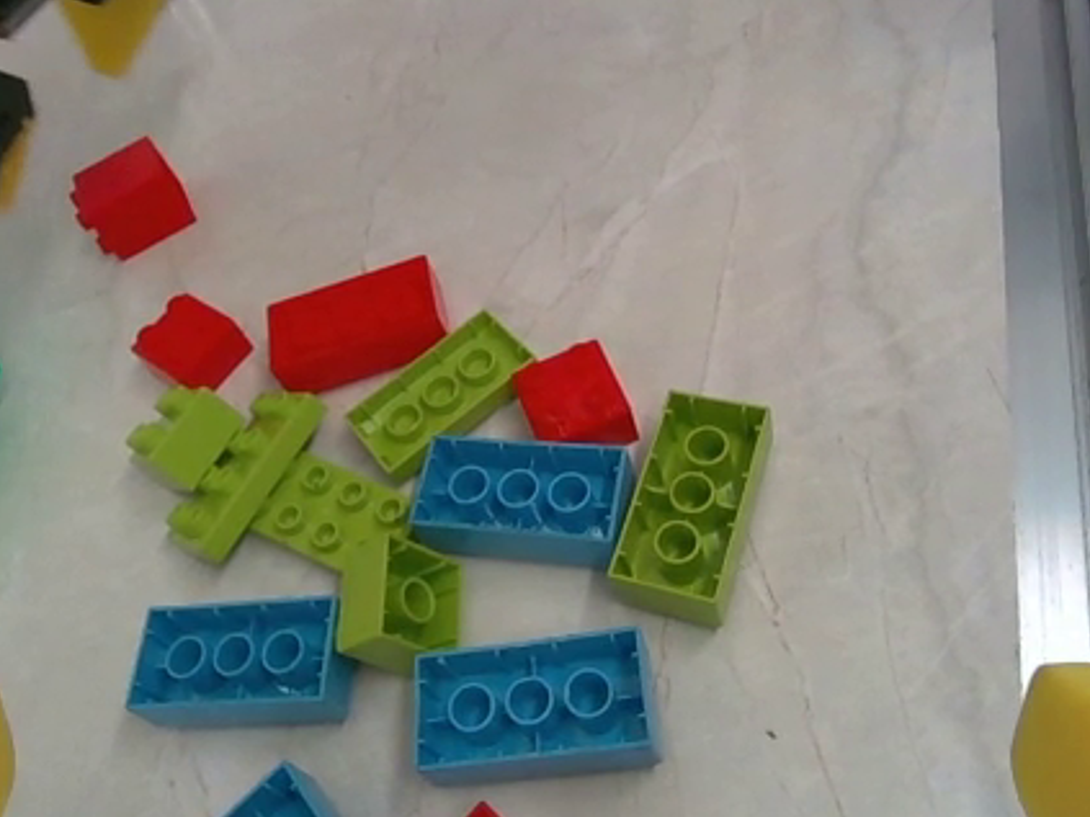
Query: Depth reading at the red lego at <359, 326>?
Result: 14 inches
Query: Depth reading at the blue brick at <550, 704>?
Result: 10 inches
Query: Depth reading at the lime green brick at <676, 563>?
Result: 11 inches
